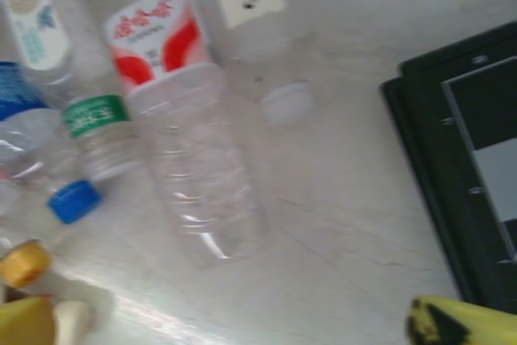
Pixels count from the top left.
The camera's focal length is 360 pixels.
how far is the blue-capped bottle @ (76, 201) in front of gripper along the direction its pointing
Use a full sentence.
Moving straight along its axis, the tool tip reaches the level of the blue-capped bottle @ (76, 201) after 136 mm.
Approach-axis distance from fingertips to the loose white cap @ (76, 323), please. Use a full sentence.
In the gripper's forward direction, the gap from the tips to the loose white cap @ (76, 323) measures 105 mm.
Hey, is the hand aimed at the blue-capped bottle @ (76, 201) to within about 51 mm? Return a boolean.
False
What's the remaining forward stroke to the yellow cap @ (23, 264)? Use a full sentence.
The approach depth from the fingertips to the yellow cap @ (23, 264) is about 116 mm.
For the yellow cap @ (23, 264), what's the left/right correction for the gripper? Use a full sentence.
The lateral shift required before the jaws line up with the yellow cap @ (23, 264) is 135 mm left.
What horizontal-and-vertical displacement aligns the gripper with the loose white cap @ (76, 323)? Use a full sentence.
To line the gripper up with the loose white cap @ (76, 323), it should move 104 mm left and 121 mm down.
